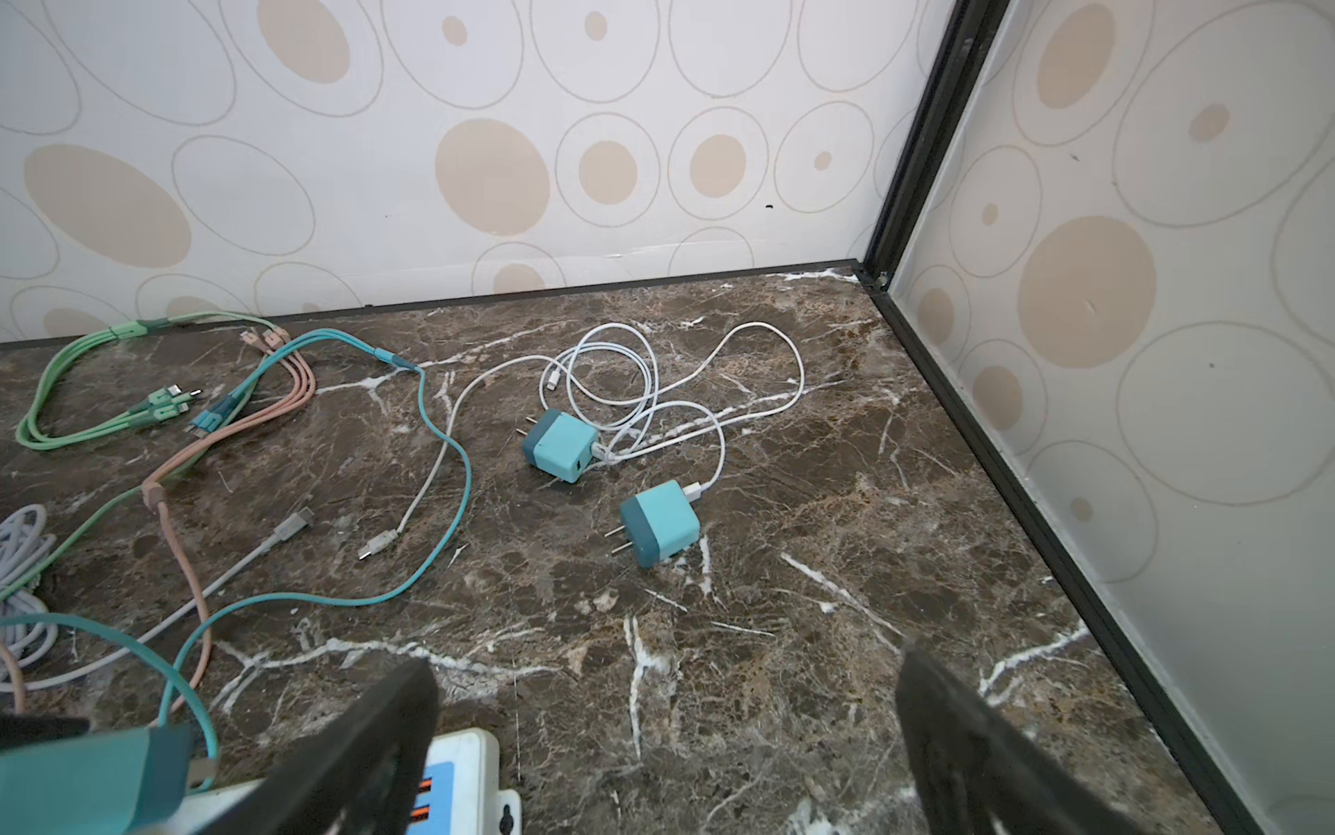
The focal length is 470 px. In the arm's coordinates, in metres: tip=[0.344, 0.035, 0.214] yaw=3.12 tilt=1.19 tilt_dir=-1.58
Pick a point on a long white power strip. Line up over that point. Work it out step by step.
Long white power strip: at (466, 804)
Where the gripper would land: (670, 786)
Gap right in the picture ≈ -0.096 m
Gap up in the picture ≈ -0.009 m
Picture right, in the arm's axes = (cos(yaw), sin(yaw)) = (cos(3.12), sin(3.12)) = (-1.000, 0.022)
Picture up, in the arm's axes = (-sin(yaw), cos(yaw)) = (-0.022, -1.000)
Move = gap right · picture right + gap up · picture up = -0.096 · (-1.000, 0.022) + (-0.009) · (-0.022, -1.000) = (0.096, 0.007) m
Target = tip + move = (0.344, 0.035) + (0.096, 0.007) = (0.440, 0.042) m
Distance to move = √(0.096² + 0.007²) = 0.096 m
Lined up to begin with (within 0.02 m)? 0.096 ≥ 0.02, so no
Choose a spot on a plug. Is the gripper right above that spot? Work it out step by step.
Plug: at (558, 444)
Where the gripper would land: (670, 786)
Gap right in the picture ≈ -0.081 m
Gap up in the picture ≈ 0.190 m
Picture right, in the arm's axes = (cos(yaw), sin(yaw)) = (cos(3.12), sin(3.12)) = (-1.000, 0.022)
Picture up, in the arm's axes = (-sin(yaw), cos(yaw)) = (-0.022, -1.000)
Move = gap right · picture right + gap up · picture up = -0.081 · (-1.000, 0.022) + 0.190 · (-0.022, -1.000) = (0.077, -0.192) m
Target = tip + move = (0.344, 0.035) + (0.077, -0.192) = (0.421, -0.157) m
Distance to move = √(0.077² + (-0.192)²) = 0.207 m
Lined up (within 0.02 m)? 0.207 ≥ 0.02, so no
